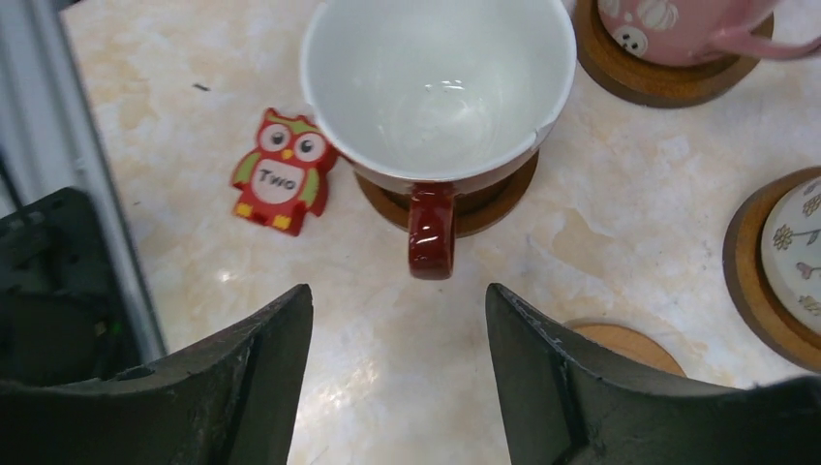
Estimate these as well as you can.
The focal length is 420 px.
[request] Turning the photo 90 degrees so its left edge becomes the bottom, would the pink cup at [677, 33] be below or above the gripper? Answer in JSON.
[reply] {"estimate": "above"}
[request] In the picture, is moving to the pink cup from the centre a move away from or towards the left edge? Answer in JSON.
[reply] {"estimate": "away from"}
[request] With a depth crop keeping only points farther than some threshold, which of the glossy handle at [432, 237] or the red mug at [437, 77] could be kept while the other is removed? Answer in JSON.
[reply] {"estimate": "the red mug"}
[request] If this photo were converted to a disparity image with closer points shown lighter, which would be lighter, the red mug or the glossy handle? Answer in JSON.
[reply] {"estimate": "the glossy handle"}
